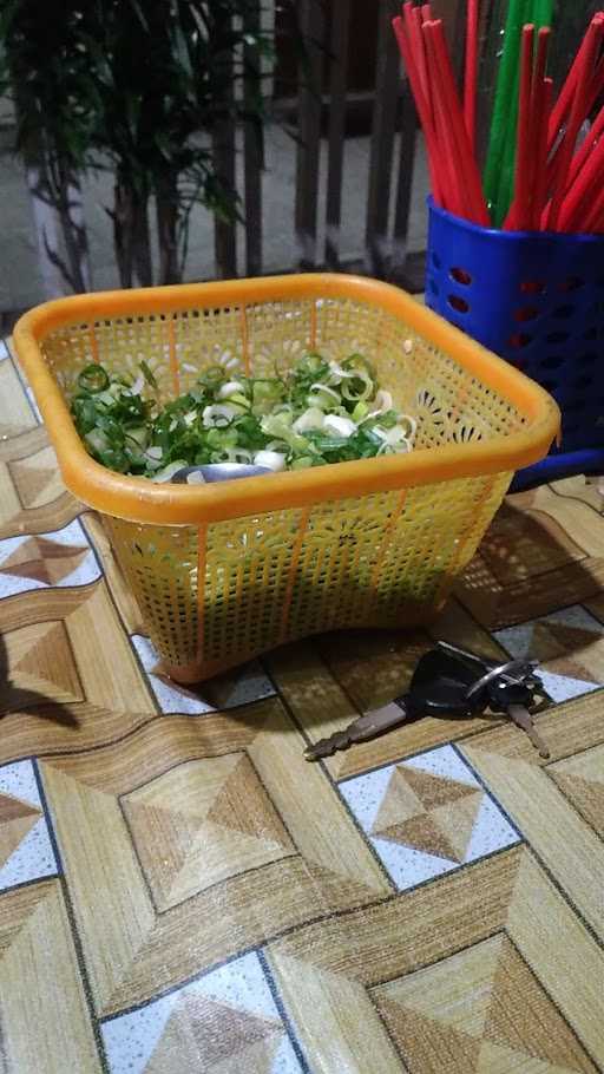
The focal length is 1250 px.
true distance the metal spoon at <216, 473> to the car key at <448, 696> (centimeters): 12
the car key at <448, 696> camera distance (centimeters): 47
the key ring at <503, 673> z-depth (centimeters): 47
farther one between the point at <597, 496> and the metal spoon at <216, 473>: point at <597, 496>
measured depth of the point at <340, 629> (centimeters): 51
